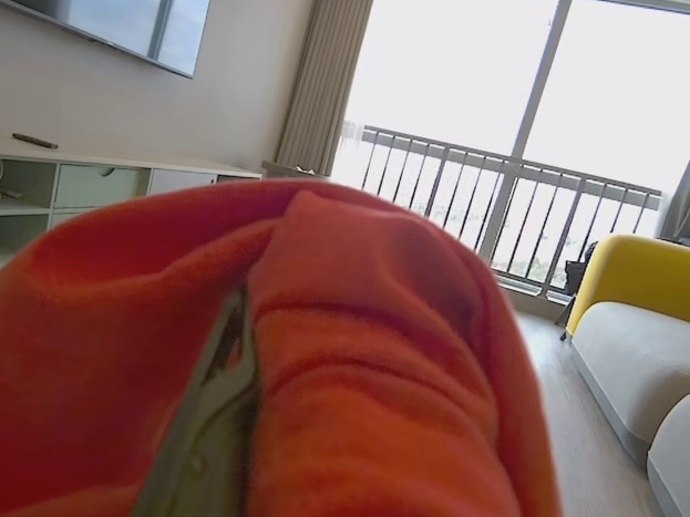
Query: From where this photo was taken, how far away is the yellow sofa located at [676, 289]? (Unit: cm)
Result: In this image, the depth of the yellow sofa located at [676, 289] is roughly 263.1 cm.
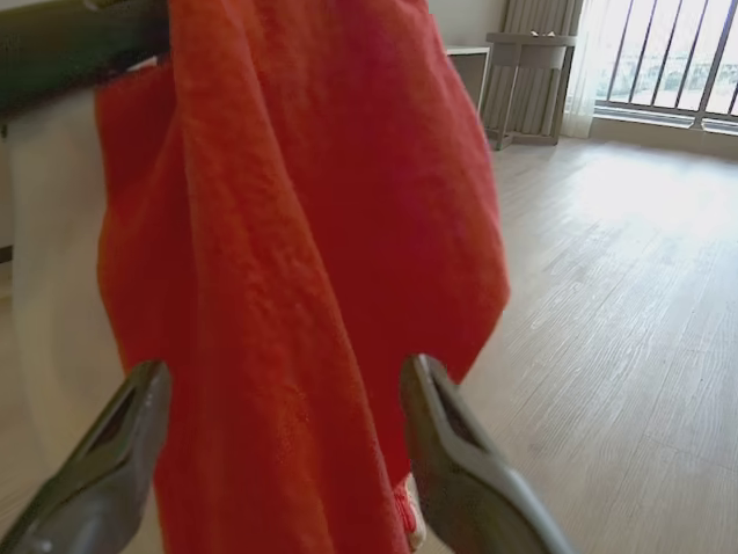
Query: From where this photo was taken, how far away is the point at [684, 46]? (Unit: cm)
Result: In this image, the depth of the point at [684, 46] is roughly 339.2 cm.
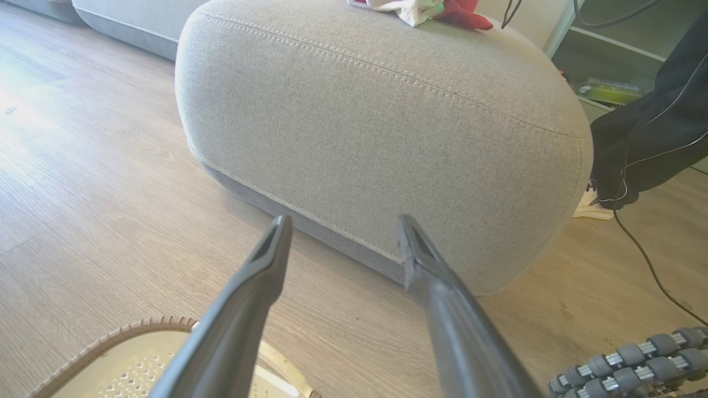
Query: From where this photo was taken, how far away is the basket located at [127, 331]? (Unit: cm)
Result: In this image, the depth of the basket located at [127, 331] is roughly 21.5 cm.
